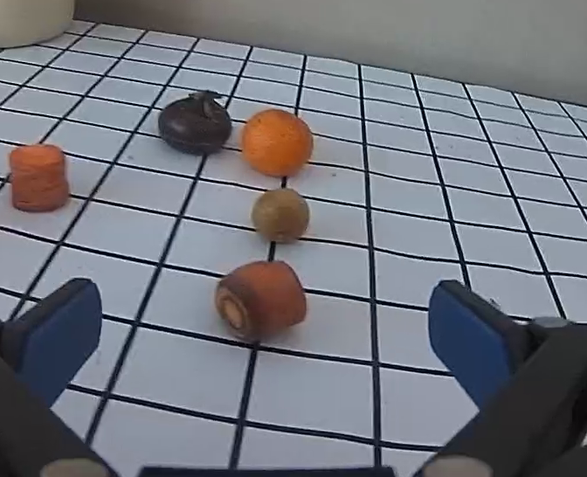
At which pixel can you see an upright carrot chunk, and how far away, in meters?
(37, 176), 0.294 meters

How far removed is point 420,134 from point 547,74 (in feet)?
0.708

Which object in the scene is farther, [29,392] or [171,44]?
[171,44]

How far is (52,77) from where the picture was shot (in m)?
0.436

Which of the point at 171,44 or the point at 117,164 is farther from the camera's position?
the point at 171,44

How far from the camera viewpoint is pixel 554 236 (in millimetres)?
359

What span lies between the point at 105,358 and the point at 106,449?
4.3 cm

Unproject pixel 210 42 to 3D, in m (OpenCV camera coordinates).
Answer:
(-0.072, -0.169, 0.546)

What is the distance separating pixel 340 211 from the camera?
1.148 ft

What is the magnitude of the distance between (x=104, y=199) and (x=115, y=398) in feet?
0.436

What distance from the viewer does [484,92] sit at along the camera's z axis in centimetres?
55.2

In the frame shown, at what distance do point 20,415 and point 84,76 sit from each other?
0.419 metres

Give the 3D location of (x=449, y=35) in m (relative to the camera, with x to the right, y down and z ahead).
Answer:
(0.145, -0.183, 0.569)

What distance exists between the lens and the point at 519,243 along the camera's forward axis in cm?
34.8

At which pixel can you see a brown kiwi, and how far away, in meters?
[280, 213], 0.302 meters

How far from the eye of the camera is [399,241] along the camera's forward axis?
1.091 ft

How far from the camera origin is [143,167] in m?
0.356

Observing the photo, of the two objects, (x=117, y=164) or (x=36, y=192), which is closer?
(x=36, y=192)

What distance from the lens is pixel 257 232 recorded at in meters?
0.320

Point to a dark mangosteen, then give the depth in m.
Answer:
(195, 124), 0.366 m
